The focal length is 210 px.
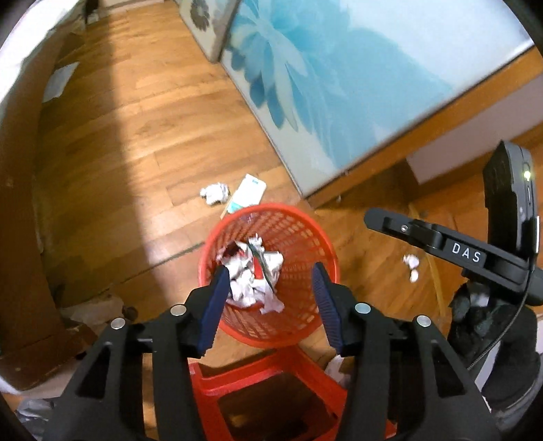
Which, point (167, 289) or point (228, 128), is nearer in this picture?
point (167, 289)

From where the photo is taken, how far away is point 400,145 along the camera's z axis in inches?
16.01

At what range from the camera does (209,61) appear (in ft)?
2.51

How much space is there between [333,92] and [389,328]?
0.56 m

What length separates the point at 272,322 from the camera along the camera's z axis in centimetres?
50.8

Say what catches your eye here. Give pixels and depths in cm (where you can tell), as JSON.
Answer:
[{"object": "white-and-teal carton", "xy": [247, 195], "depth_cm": 70.2}, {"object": "red plastic stool", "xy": [269, 395], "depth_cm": 51.7}, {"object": "blue floral sliding door", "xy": [321, 73], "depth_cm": 45.3}, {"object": "crumpled paper ball", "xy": [215, 193], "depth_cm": 64.8}, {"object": "red mesh trash basket", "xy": [290, 236]}]

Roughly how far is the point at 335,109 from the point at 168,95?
630 millimetres

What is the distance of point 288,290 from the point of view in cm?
59.6

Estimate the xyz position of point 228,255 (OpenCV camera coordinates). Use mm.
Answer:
(-114, 92, 553)

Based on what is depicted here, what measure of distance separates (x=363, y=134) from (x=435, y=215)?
0.83 meters

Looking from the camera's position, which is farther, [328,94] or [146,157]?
[146,157]

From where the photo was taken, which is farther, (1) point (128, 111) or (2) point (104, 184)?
(1) point (128, 111)

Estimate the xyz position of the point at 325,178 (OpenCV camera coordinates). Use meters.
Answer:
(0.172, -0.132, 0.653)

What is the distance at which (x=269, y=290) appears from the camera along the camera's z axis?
0.56 m

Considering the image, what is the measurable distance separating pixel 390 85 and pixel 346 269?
0.68m

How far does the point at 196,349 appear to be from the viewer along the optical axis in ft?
0.21

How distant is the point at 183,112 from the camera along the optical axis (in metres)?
0.67

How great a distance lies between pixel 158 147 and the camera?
611 millimetres
